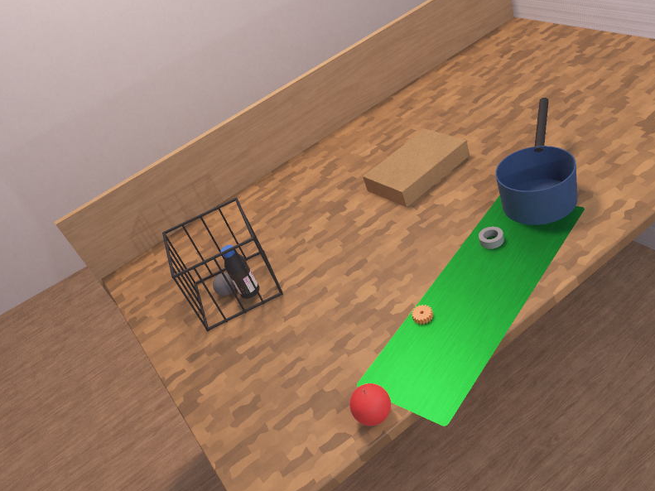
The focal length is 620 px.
Query: Please verify whether the lens is less than 2 metres from the gear at (422, 314).
A: Yes
B: No
Result: A: Yes
Query: Point (387, 108) or the box at (416, 166): which one is farther away from the camera?
A: point (387, 108)
B: the box at (416, 166)
Result: A: point (387, 108)
Query: distance from camera to the ball at (223, 286)?
A: 3.51 metres
B: 1.49 metres
C: 5.38 metres
D: 2.29 metres
Result: B: 1.49 metres
Query: Estimate, in the real 3D scene, the distance from the ball at (223, 286) to the box at (416, 166).
A: 0.92 metres
B: 2.35 metres
C: 0.58 metres
D: 1.47 metres
Result: C: 0.58 metres
Query: For this image, is the bottle at (239, 274) less than 1 metre away from the camera?
A: No
B: Yes
Result: A: No
Query: What's the z-distance of point (523, 431) from the camera?
A: 1.92 metres
B: 1.18 metres
Result: A: 1.92 metres
Query: Which is closer to the camera if you compare point (301, 243) and point (537, 208)?
A: point (537, 208)
B: point (301, 243)
Result: A: point (537, 208)
